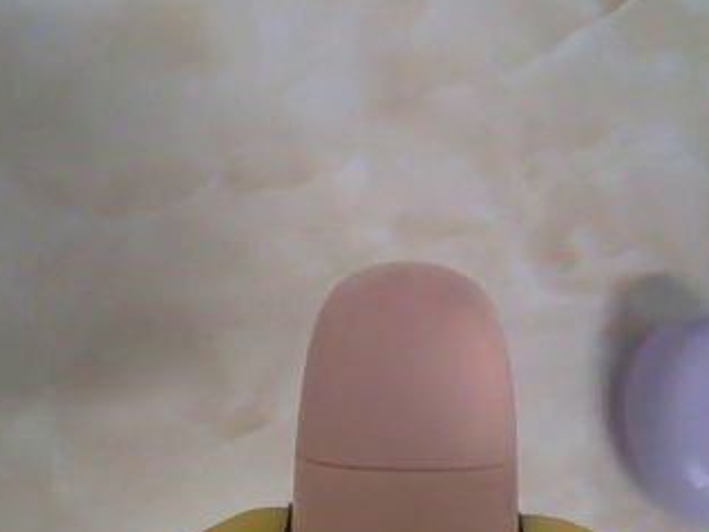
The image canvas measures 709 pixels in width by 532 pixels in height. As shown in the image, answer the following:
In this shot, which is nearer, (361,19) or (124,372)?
(124,372)

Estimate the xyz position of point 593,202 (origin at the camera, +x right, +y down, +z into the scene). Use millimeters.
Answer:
(58, -16, 212)

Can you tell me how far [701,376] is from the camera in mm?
190

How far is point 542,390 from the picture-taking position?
7.54 inches

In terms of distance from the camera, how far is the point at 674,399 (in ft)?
0.612

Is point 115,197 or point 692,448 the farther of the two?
point 692,448

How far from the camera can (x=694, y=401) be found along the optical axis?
18.7 centimetres

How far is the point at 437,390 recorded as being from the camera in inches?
2.96

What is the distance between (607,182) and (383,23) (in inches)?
2.75

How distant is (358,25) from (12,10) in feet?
0.228

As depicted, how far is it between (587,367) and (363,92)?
8.0 centimetres

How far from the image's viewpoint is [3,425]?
136mm

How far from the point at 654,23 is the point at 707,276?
72 mm

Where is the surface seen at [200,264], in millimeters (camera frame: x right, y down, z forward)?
(-27, 0, 157)

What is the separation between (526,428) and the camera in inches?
7.36

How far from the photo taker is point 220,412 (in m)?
0.153

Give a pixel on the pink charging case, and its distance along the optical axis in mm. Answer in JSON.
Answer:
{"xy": [403, 421], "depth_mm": 74}
